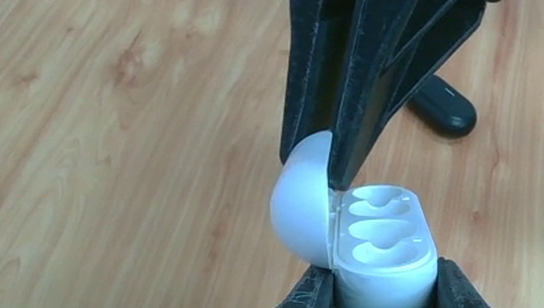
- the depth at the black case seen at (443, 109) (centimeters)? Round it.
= 45
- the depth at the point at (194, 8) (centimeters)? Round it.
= 52
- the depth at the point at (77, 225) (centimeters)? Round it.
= 41
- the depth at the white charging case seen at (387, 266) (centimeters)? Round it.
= 12
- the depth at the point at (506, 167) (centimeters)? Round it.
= 45
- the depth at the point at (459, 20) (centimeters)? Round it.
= 18
